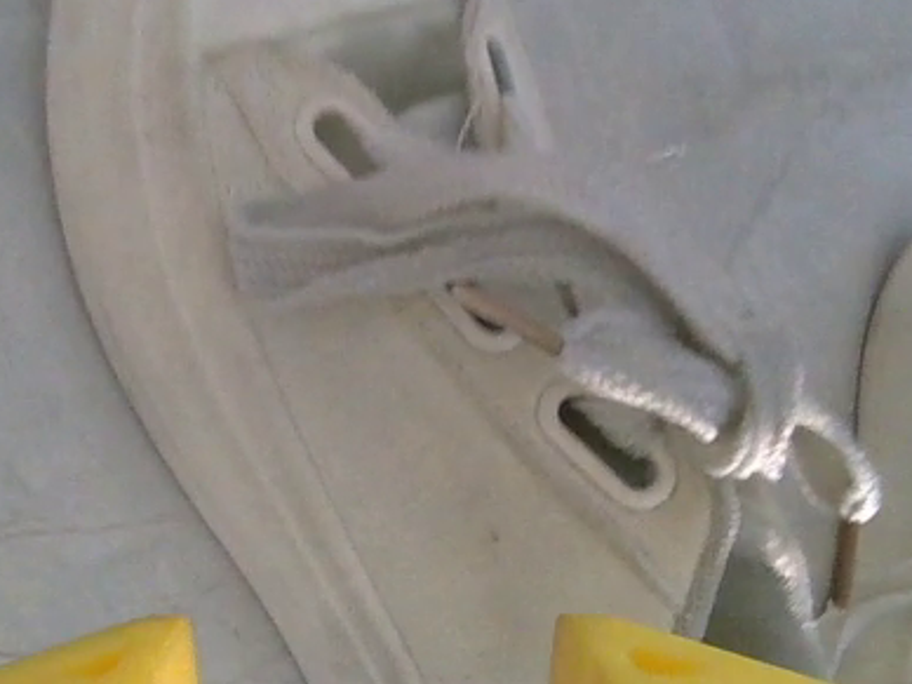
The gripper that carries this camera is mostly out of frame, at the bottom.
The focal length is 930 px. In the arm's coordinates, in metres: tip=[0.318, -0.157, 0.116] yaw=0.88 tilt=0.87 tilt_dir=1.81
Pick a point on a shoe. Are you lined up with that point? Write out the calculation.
Shoe: at (440, 400)
Where the gripper would land if lowered vertically: (72, 595)
Error right in the image ≈ 0.039 m
Error up in the image ≈ 0.032 m
Image right, in the arm's axes = (cos(yaw), sin(yaw)) = (cos(0.88), sin(0.88)) = (0.637, 0.771)
Image up, in the arm's axes = (-sin(yaw), cos(yaw)) = (-0.771, 0.637)
Move = error right × image right + error up × image up = 0.039 × (0.637, 0.771) + 0.032 × (-0.771, 0.637) = (0.000, 0.050) m
New position = tip + move = (0.318, -0.157) + (0.000, 0.050) = (0.318, -0.107) m
Length of the move = √(0.000² + 0.050²) = 0.050 m
Lined up (within 0.02 m)? 0.050 ≥ 0.02, so no
